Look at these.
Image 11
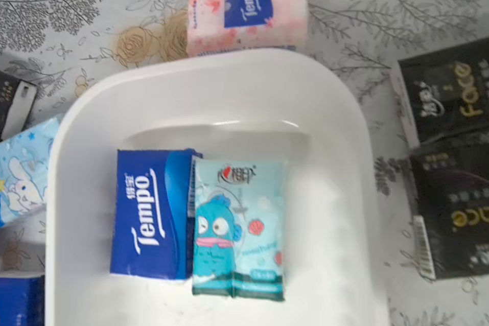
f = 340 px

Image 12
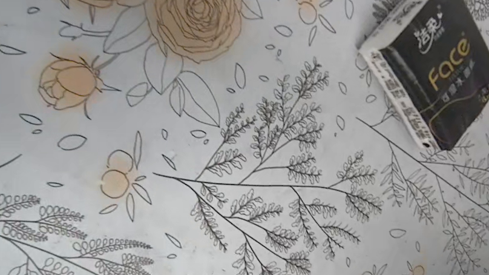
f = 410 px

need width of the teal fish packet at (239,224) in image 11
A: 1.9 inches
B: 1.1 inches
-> A: 1.9 inches
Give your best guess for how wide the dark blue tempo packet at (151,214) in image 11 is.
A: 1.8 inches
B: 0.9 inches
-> A: 1.8 inches
